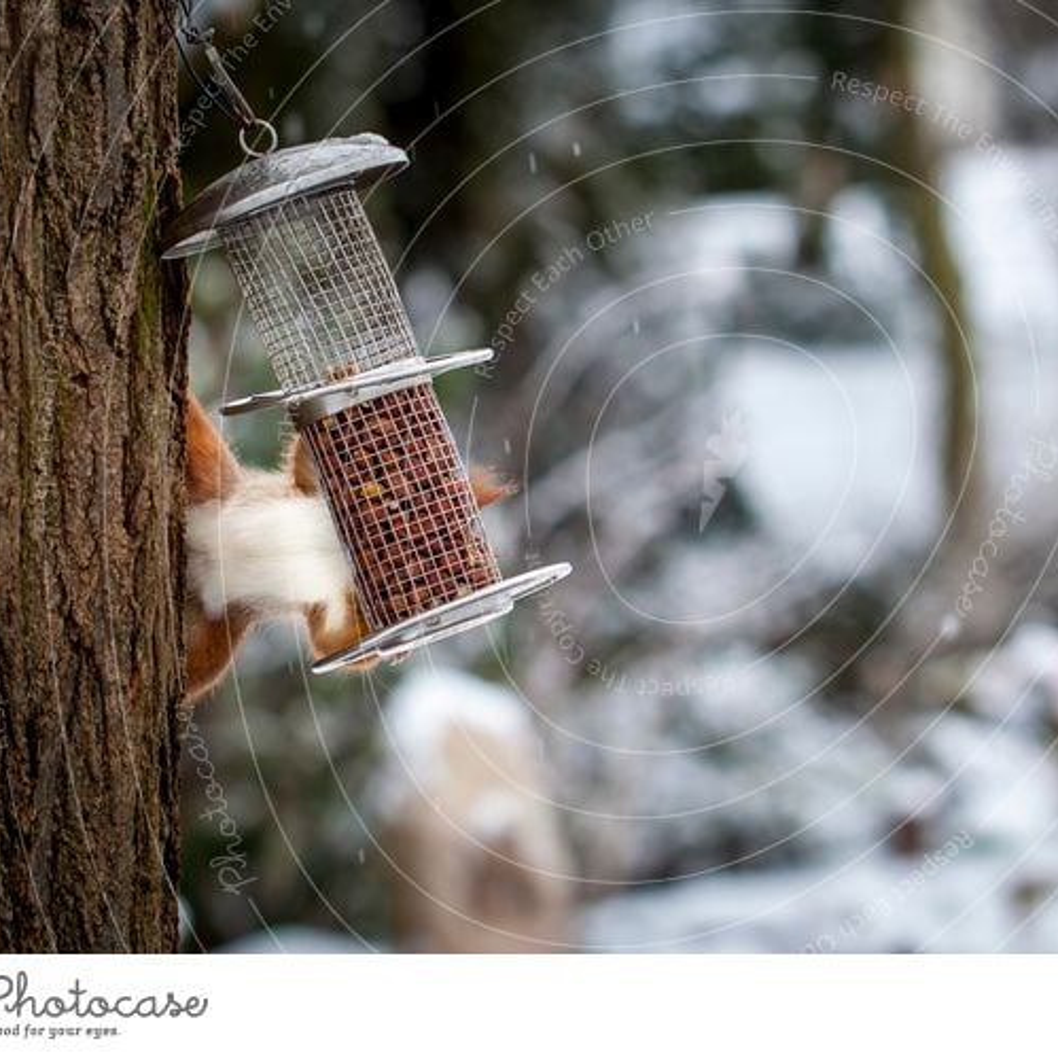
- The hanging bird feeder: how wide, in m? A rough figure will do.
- 0.13 m
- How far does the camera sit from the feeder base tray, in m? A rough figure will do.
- 1.10 m
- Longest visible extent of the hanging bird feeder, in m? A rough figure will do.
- 0.26 m
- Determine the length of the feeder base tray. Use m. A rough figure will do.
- 0.13 m
